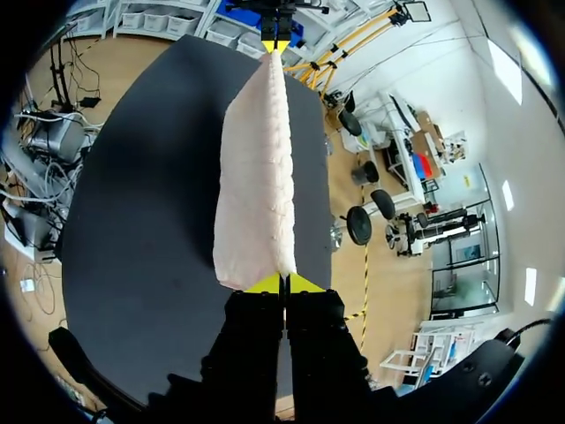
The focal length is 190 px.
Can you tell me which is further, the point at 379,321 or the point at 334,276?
the point at 379,321

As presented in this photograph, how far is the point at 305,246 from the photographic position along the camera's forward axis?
48.9 cm

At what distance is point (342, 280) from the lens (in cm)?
160.3

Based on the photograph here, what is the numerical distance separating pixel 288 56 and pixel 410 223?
2631 millimetres

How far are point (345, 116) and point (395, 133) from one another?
661mm

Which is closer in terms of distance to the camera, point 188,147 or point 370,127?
point 188,147

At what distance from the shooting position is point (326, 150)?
649 millimetres

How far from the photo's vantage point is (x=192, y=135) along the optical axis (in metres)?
0.379

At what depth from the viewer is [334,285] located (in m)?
1.521

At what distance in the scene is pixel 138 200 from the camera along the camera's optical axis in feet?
0.928

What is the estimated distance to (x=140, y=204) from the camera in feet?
0.934

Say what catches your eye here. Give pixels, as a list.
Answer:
- towel [260,168]

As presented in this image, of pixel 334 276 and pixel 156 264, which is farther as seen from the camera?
pixel 334 276

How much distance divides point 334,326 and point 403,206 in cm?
208.6

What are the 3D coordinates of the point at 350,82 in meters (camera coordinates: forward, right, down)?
(1.969, 0.864, -1.715)

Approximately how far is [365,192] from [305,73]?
1.519 m

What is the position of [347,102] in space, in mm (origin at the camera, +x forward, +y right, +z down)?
(1326, 512, -904)

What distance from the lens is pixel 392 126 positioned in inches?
65.94
